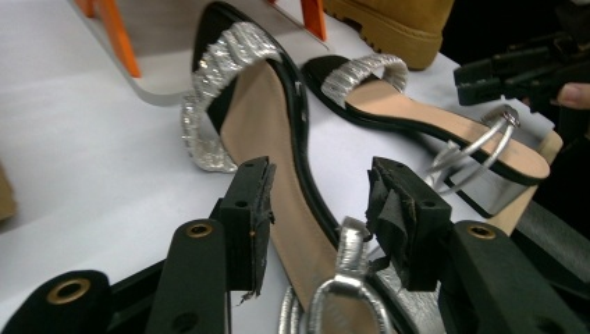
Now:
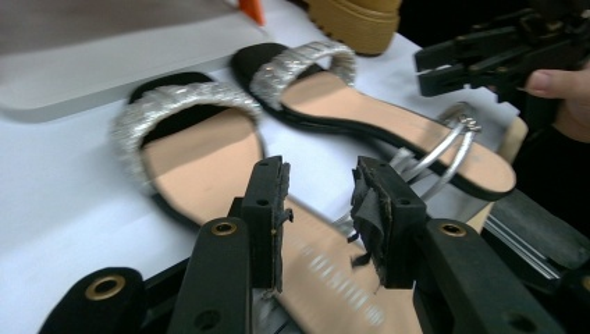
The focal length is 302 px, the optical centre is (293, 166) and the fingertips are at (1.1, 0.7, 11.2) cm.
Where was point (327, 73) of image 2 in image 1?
[382, 81]
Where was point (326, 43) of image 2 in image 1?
[384, 56]
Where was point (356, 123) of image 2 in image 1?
[409, 120]
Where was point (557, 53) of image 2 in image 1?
[586, 70]
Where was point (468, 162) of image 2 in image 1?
[507, 153]
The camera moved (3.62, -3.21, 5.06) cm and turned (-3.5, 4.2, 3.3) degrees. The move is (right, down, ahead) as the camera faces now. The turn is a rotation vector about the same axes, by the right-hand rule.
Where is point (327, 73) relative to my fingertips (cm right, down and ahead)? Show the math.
Match in image 1: (382, 81)
Lens distortion: small
With the camera's turn undone = (382, 81) rotated by (3.5, -4.2, -3.3) degrees = (354, 58)
Disparity in x = 354 - 327 = 27 px
Pixels from centre = 354 - 293 = 61 px
Depth = (focal length × move right - pixels from centre × move ahead) / disparity = (302 × 3.62 - 61 × 5.06) / 27 = (1093.24 - 308.66) / 27 = 784.58 / 27 = 29.1 cm
Right of the camera = (x - centre x) × depth / focal length = (327 - 293) × 29.1 / 302 = 3.3 cm
Down from the camera = (y - centre y) × depth / focal length = (73 - 166) × 29.1 / 302 = -9.0 cm
Offset = (right, down, depth) - fingertips = (3.3, -9.0, 29.1) - (1.1, 0.7, 11.2) = (2.2, -9.7, 17.9) cm
Between the fingers? no
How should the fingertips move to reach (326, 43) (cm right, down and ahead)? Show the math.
Match in image 1: (384, 56)
Lens distortion: small
With the camera's turn undone = (384, 56) rotated by (3.5, -4.2, -3.3) degrees = (355, 32)
Disparity in x = 355 - 326 = 29 px
Pixels from centre = 355 - 293 = 62 px
Depth = (focal length × move right - pixels from centre × move ahead) / disparity = (302 × 3.62 - 62 × 5.06) / 29 = (1093.24 - 313.72) / 29 = 779.52 / 29 = 26.9 cm
Right of the camera = (x - centre x) × depth / focal length = (326 - 293) × 26.9 / 302 = 2.9 cm
Down from the camera = (y - centre y) × depth / focal length = (43 - 166) × 26.9 / 302 = -11.0 cm
Offset = (right, down, depth) - fingertips = (2.9, -11.0, 26.9) - (1.1, 0.7, 11.2) = (1.8, -11.7, 15.7) cm
Between the fingers? no
